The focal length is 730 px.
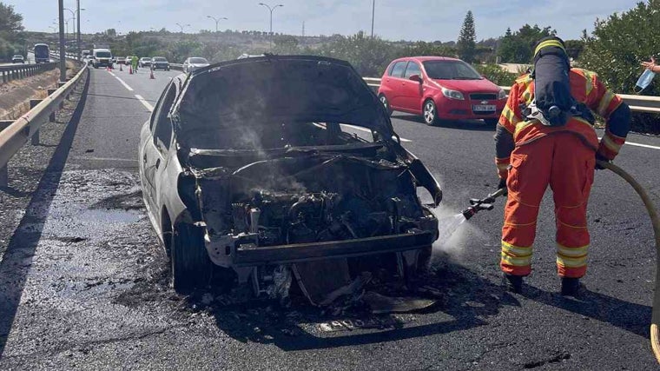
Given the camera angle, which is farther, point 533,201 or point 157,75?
point 157,75

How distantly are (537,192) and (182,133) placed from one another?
2518 mm

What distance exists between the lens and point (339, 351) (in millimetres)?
3877

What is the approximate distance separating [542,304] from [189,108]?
2879mm

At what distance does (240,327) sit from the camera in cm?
419

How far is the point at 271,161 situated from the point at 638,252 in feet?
10.00

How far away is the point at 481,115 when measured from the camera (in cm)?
1545

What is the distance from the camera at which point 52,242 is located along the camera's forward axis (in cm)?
596

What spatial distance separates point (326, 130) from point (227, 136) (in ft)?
3.59

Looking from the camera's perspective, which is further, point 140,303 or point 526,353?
point 140,303

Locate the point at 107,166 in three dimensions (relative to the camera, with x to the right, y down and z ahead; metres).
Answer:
(-2.98, -0.26, 9.77)

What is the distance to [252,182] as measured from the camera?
4.82m

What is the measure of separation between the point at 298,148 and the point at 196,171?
2.62 ft

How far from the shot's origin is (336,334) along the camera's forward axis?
13.5 ft

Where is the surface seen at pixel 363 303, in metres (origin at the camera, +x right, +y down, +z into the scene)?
(0.21, 0.73, 4.52)

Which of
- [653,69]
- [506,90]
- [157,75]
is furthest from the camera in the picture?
[157,75]

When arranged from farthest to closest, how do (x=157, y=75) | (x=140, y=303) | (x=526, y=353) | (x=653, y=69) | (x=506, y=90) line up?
(x=157, y=75)
(x=506, y=90)
(x=653, y=69)
(x=140, y=303)
(x=526, y=353)

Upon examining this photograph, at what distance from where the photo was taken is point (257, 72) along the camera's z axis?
5.84 meters

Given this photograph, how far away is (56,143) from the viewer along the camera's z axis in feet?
39.3

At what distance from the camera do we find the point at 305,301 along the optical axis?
4.57 meters

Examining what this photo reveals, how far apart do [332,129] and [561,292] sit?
8.04ft

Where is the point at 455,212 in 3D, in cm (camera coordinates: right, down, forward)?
(123, 26, 718)

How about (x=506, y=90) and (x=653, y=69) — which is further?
(x=506, y=90)
